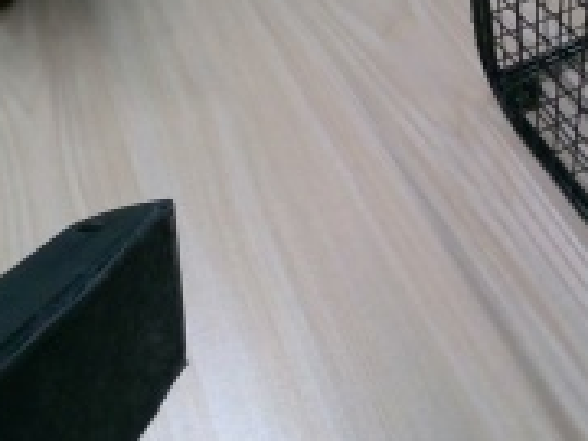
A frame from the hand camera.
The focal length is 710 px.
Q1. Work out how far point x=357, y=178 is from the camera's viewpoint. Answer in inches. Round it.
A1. Close to 12 inches.

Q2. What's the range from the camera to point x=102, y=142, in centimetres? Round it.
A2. The camera is 35 centimetres from point x=102, y=142.

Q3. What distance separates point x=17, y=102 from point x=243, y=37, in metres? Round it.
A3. It's about 0.12 metres.

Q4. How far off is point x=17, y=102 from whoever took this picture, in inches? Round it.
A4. That's 15 inches.

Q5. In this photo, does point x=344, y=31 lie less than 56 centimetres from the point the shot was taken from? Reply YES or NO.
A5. YES

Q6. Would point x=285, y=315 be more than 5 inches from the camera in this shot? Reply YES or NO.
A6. YES

